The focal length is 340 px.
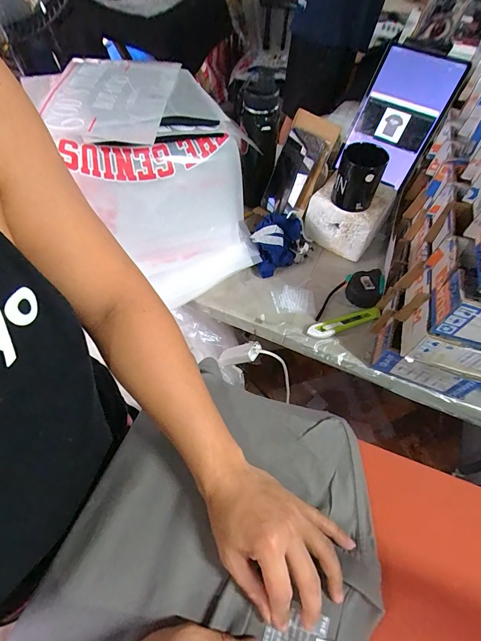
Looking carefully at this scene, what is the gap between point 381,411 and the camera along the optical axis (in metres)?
1.491

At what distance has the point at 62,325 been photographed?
0.268 m

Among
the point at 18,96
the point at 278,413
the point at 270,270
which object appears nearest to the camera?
the point at 18,96

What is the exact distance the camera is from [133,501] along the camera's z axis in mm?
370

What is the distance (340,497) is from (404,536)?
0.250 ft

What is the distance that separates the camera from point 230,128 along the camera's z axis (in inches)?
24.64

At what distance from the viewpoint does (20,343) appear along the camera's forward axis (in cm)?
22.7

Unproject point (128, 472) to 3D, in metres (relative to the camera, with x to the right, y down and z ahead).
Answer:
(-0.130, 0.177, 0.391)

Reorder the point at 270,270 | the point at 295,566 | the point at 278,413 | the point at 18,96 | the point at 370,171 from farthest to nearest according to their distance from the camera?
the point at 270,270 > the point at 370,171 > the point at 278,413 > the point at 295,566 > the point at 18,96

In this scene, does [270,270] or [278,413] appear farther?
[270,270]

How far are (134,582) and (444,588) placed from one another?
1.035ft

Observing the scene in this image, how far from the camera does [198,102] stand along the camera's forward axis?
2.021ft

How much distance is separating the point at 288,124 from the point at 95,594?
198.7 centimetres

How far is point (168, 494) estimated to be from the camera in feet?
1.218

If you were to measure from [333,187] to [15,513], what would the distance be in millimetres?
740

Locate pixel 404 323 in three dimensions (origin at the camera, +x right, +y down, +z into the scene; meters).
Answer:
(0.278, 0.006, 0.567)

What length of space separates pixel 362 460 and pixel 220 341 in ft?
1.622

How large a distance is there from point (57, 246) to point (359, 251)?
0.645 m

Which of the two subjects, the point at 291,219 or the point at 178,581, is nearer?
the point at 178,581

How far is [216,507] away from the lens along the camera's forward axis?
0.332m

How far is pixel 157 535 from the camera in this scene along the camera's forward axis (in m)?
0.355

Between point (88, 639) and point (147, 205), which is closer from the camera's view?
point (88, 639)

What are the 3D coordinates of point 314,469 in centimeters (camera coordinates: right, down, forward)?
(8.7, 17.5, 39.6)
